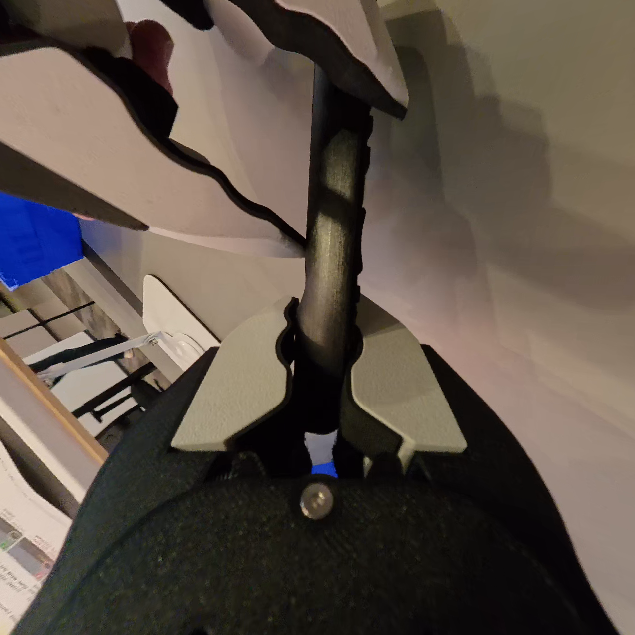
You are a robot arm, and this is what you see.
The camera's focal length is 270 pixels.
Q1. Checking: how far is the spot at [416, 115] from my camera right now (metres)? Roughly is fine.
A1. In camera coordinates, the spot at [416, 115] has a depth of 0.12 metres.

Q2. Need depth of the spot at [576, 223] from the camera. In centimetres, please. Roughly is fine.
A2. Relative to the camera, the spot at [576, 223] sits at a depth of 11 centimetres.

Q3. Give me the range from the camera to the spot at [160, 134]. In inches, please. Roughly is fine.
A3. Seen from the camera, the spot at [160, 134] lies at a depth of 3 inches.

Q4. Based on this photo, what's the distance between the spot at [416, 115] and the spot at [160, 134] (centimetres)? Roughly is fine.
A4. Going straight from the spot at [416, 115] to the spot at [160, 134] covers 11 centimetres.

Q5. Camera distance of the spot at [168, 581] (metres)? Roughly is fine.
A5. The depth of the spot at [168, 581] is 0.04 metres.

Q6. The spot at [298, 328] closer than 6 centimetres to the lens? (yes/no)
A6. No

